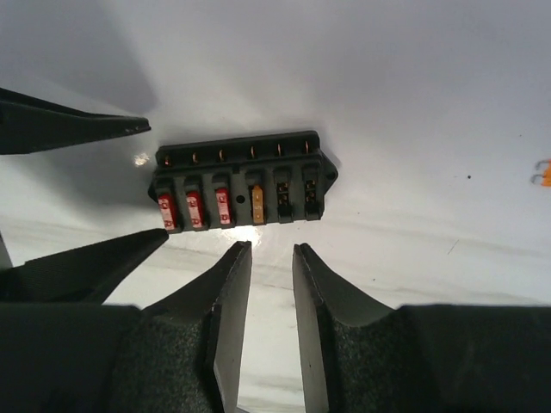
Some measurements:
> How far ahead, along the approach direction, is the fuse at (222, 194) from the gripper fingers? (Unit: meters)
0.046
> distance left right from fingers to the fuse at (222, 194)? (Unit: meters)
left: 0.025
